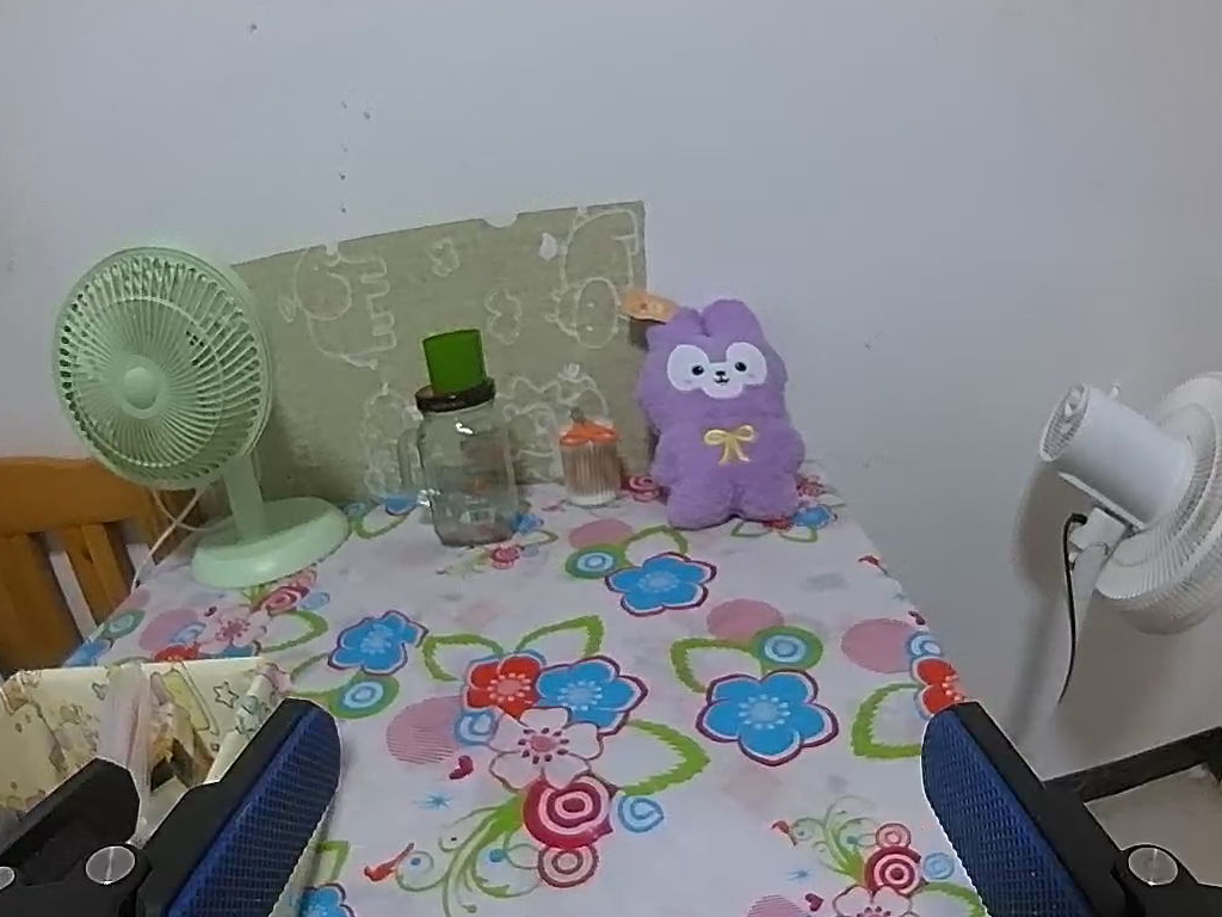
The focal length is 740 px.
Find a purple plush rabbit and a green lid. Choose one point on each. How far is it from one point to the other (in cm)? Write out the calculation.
Purple plush rabbit: at (710, 387), depth ~ 64.2 cm
Green lid: at (452, 354), depth ~ 60.3 cm
Offset in the image plane ~ 22.2 cm
Depth offset = 64.2 - 60.3 = 3.9 cm
Total distance = sqrt(offset in the image plane**2 + depth offset**2) = sqrt(22.2**2 + 3.9**2) = 22.5 cm
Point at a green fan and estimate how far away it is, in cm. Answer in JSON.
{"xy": [160, 354], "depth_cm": 48.9}
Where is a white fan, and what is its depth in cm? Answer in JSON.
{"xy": [1187, 484], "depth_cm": 57.9}
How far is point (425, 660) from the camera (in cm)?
48.7
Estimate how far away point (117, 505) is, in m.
0.742
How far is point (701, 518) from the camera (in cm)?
63.8
